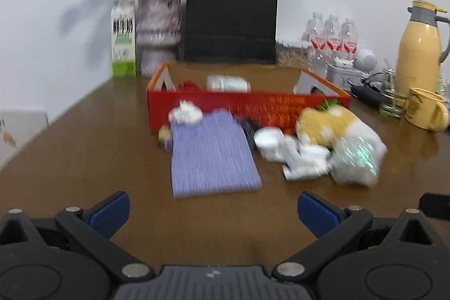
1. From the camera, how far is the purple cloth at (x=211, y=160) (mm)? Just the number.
311
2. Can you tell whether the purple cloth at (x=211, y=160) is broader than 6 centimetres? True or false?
true
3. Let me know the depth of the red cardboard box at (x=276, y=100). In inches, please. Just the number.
15.5
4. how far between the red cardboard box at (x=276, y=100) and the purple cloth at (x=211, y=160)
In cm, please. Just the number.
15.1
